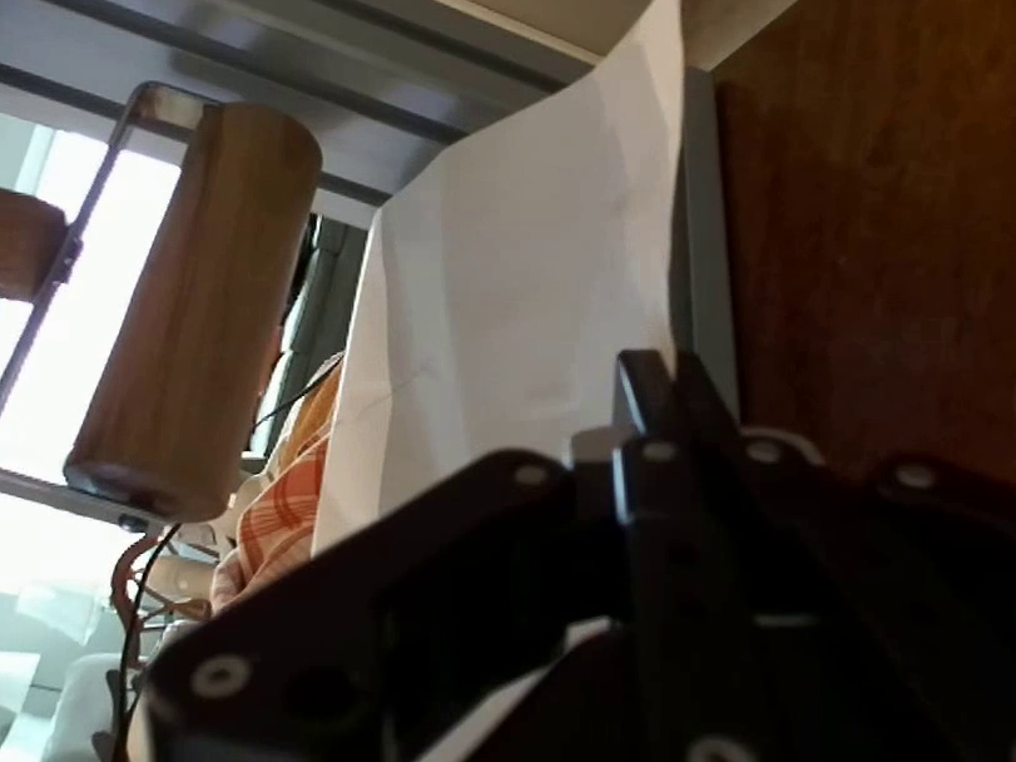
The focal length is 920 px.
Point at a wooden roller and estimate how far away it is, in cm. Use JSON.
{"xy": [164, 431], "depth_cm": 21.9}
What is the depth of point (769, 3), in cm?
182.1
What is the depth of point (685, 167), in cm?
31.4
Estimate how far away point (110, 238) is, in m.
0.260
